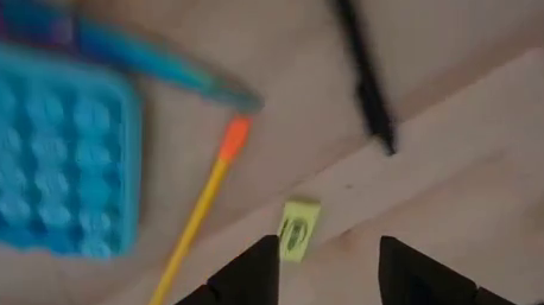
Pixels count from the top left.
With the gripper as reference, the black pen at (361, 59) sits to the right.
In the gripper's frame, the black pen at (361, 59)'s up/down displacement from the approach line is 5 cm up.
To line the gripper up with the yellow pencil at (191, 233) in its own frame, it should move 8 cm left and 5 cm down.
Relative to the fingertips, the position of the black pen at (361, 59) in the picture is higher.
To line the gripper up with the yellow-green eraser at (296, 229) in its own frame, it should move 1 cm left and 5 cm down.
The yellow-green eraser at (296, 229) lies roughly 13 cm from the fingertips.
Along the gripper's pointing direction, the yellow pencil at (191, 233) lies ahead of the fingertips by 11 cm.
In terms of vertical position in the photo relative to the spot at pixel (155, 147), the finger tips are further down.
